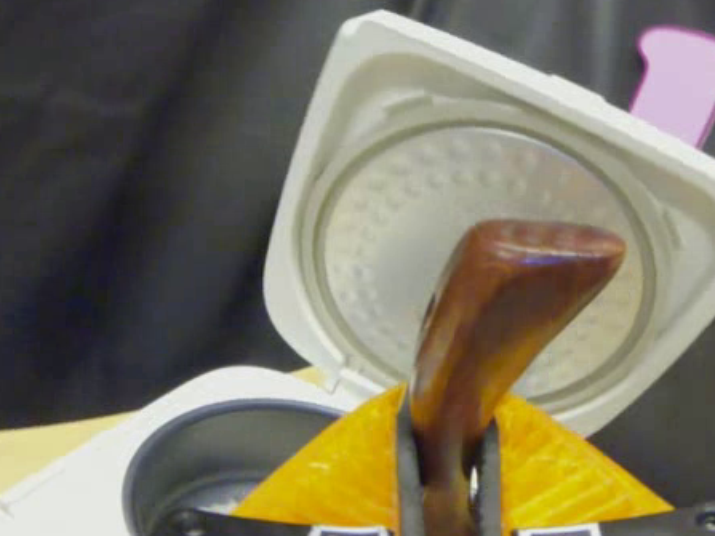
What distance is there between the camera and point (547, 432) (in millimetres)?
112

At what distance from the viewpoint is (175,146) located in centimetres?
51.4

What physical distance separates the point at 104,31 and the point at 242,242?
356 mm

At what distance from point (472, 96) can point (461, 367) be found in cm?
14.2

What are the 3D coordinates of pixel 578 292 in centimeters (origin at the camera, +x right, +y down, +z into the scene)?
(3.7, 0.6, 8.3)

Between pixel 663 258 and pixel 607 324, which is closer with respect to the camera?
pixel 663 258

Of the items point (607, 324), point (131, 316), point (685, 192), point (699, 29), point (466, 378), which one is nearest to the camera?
point (466, 378)

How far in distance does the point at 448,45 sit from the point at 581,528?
0.629 feet

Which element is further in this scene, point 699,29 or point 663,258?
point 699,29

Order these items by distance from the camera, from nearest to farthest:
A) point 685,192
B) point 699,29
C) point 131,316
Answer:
1. point 685,192
2. point 699,29
3. point 131,316

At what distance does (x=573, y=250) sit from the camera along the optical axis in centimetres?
7.8

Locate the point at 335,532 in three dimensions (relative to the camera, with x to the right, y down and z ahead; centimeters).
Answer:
(-0.6, 5.2, 7.9)

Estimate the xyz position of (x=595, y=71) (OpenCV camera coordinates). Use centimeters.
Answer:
(28.2, -26.2, 52.3)

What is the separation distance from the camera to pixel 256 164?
1.964 ft

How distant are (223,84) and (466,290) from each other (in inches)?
19.59

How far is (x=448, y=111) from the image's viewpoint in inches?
7.80

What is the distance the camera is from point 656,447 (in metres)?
0.48

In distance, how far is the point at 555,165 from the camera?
192mm

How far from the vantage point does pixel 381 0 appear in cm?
53.6

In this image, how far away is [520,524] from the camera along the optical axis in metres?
0.08

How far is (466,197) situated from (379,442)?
0.13m

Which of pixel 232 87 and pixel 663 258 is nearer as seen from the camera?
pixel 663 258

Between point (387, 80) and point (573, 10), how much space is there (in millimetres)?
487
